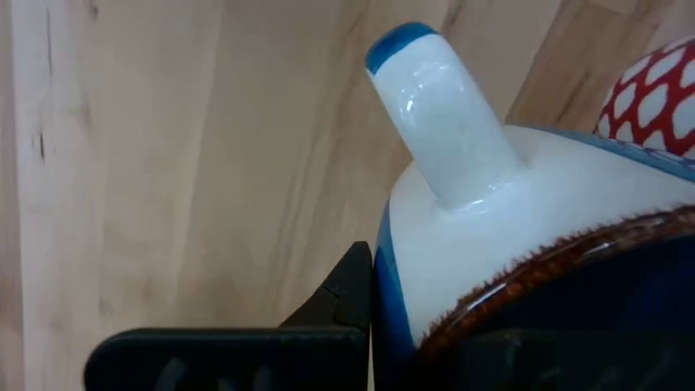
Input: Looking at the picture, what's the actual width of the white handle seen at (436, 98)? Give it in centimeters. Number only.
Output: 1.6
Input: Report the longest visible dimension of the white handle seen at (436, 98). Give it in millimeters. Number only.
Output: 34
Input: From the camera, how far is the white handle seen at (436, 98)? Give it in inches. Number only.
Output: 2.4
